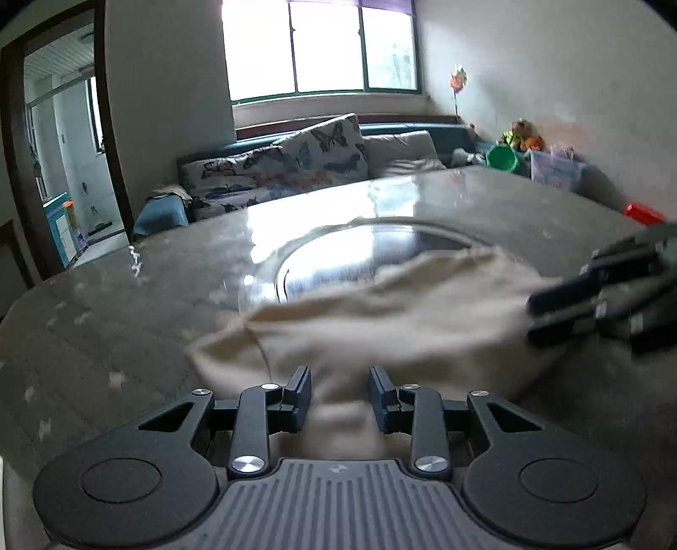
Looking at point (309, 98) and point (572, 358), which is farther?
point (309, 98)

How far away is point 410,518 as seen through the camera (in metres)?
0.045

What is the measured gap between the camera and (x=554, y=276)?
0.932ft

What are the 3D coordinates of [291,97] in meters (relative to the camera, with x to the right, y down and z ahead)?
(-0.416, -1.657, 2.192)

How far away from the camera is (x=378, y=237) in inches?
15.58

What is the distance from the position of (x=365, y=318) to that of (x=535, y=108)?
2.540 meters

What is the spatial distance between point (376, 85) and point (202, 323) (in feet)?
10.359

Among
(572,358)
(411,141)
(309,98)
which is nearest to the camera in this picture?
(572,358)

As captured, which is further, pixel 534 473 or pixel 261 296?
pixel 261 296

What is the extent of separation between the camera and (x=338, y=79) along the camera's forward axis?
241.0 cm

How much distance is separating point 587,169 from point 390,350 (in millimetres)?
2206

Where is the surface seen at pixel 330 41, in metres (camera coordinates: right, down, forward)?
(-0.105, -2.366, 2.180)

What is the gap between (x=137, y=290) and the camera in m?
0.321

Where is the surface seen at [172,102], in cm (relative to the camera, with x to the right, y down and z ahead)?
(-103.4, -119.9, 143.8)

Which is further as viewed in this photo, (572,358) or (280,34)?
(280,34)

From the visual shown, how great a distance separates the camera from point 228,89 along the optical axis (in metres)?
1.571

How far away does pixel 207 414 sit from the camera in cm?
8.3

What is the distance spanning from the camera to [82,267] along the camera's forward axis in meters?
0.411

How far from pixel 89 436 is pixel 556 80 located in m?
2.699

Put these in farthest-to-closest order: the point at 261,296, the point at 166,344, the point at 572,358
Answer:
the point at 261,296
the point at 166,344
the point at 572,358

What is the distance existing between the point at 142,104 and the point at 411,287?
203.2 centimetres

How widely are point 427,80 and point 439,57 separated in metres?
0.315

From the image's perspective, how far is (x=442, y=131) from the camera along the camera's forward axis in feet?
7.134
